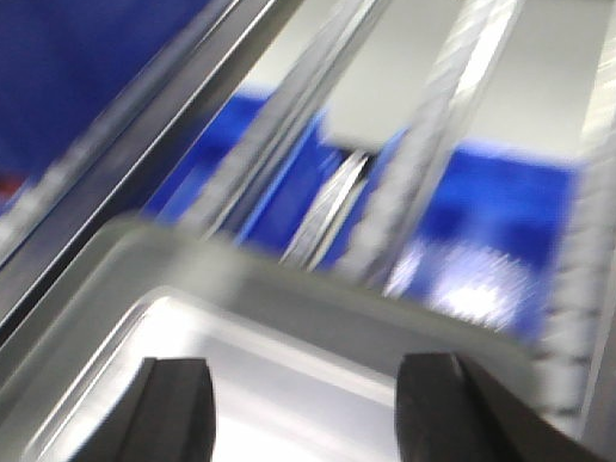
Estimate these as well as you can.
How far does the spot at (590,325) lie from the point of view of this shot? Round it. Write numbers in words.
Thirty-nine centimetres

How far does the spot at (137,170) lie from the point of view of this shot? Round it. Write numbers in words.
Fifty-three centimetres

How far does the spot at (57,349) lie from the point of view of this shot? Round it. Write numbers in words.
Forty-one centimetres

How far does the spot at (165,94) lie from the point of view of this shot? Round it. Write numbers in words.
Sixty centimetres

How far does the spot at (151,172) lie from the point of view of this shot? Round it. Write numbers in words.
Fifty-four centimetres

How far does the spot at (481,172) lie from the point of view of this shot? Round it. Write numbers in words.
One hundred eleven centimetres

